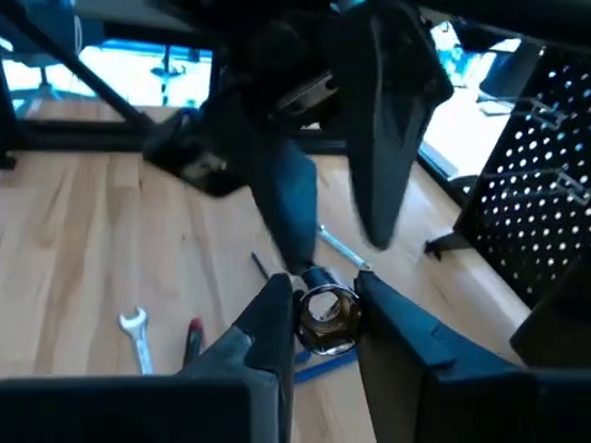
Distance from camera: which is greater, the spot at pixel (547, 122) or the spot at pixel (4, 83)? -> spot at pixel (4, 83)
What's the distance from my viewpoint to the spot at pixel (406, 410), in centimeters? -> 6.6
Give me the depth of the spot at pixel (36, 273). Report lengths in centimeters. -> 42.4
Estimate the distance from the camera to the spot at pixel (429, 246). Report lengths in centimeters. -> 59.0
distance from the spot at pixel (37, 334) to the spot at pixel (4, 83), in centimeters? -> 37.8
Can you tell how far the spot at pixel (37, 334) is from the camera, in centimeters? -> 37.1
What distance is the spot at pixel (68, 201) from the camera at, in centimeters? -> 52.5
